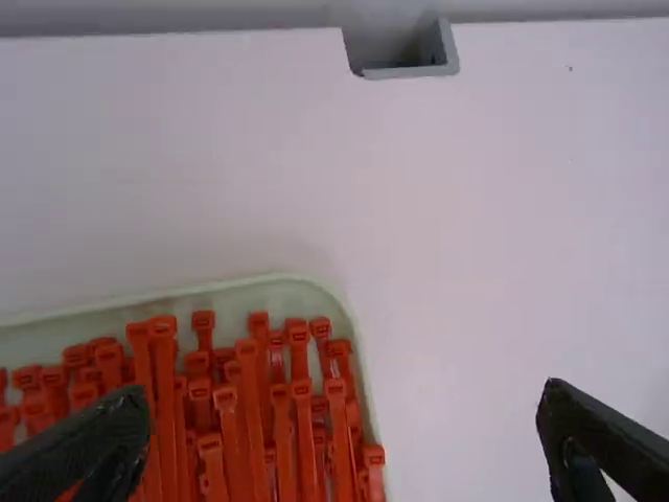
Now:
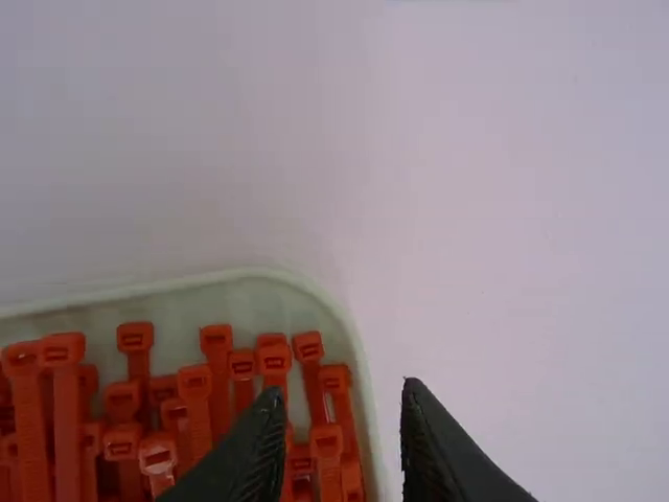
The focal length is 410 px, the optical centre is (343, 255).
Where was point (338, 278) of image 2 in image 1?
[339, 280]
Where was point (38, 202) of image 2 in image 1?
[135, 229]
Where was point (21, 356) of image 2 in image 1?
[138, 330]
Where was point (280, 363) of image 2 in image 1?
[303, 337]
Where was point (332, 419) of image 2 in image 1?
[338, 376]
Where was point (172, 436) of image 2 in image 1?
[235, 384]
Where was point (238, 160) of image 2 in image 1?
[269, 198]
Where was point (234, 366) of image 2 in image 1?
[271, 340]
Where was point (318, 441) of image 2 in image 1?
[329, 389]
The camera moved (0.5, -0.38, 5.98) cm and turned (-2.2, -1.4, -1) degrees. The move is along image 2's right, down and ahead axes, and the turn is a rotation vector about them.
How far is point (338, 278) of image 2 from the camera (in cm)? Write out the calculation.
Same point in image 1: (339, 280)
Lens distortion: small
Without the rotation = (339, 280) rotated by (2.2, 1.4, 1) degrees = (349, 264)
Parallax in y = 264 − 278 = -14 px
Pixels from centre = 264 − 255 = 9 px
Depth = (focal length × move down − pixels from centre × move ahead) / parallax = (410 × (-0.38) − 9 × 5.98) / (-14) = (-155.8 − 53.82) / (-14) = -209.62 / (-14) = 15.0 cm
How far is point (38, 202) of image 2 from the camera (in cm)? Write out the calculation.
Same point in image 1: (135, 229)
Lens distortion: small
Without the rotation = (135, 229) rotated by (2.2, 1.4, 1) degrees = (147, 210)
Parallax in x = 147 − 38 = 109 px
Pixels from centre = 147 − 343 = -196 px
Depth = (focal length × move right − pixels from centre × move ahead) / parallax = (410 × 0.5 − (-196) × 5.98) / 109 = (205 − (-1172.08)) / 109 = 1377.08 / 109 = 12.6 cm
